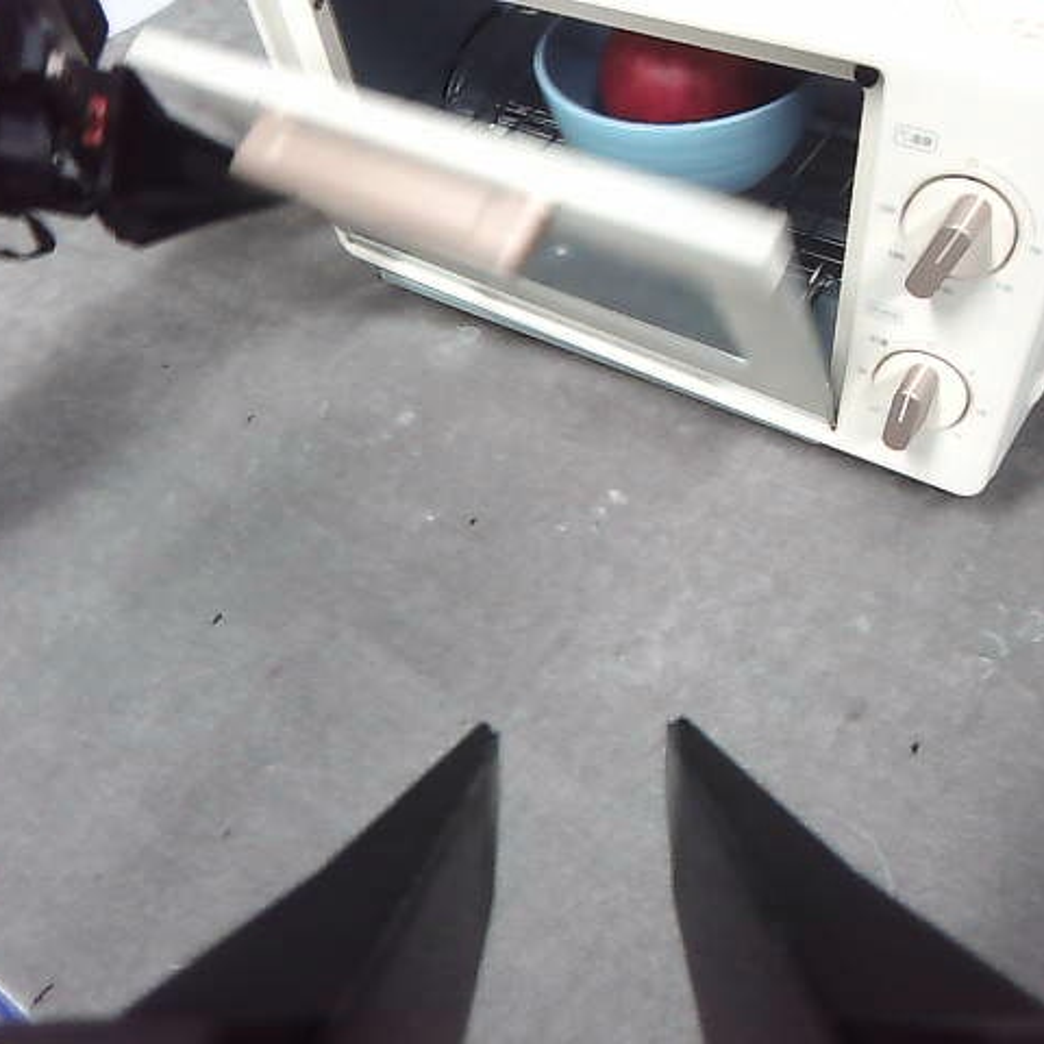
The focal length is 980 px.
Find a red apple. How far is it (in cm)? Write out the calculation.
Location: (681, 79)
Edges: (600, 70), (753, 104)
Apparent size = sqrt((753 - 600)^2 + (104 - 70)^2) = 157 px
True size ≈ 6.4 cm
Distance = focal length * true size / apparent size = 980 * 6.4 / 157 = 39.9 cm
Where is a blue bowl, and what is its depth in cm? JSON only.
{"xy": [677, 135], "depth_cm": 37.3}
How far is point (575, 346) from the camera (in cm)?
48.7
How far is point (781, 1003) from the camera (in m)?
0.07
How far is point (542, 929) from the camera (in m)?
0.35
